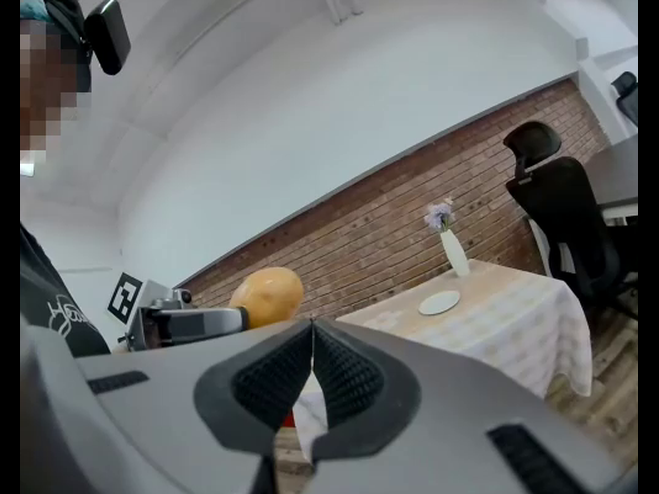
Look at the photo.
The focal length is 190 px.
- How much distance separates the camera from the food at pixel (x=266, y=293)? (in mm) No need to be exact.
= 169
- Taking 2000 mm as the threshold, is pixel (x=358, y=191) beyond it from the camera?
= No.
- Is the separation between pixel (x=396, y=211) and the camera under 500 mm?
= No.
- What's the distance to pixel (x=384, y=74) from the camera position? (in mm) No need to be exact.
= 927
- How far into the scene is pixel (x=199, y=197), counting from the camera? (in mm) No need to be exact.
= 1338
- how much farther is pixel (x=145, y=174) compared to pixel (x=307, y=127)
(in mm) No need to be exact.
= 548
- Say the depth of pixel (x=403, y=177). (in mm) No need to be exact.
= 1080
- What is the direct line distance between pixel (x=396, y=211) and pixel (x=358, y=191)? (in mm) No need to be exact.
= 269
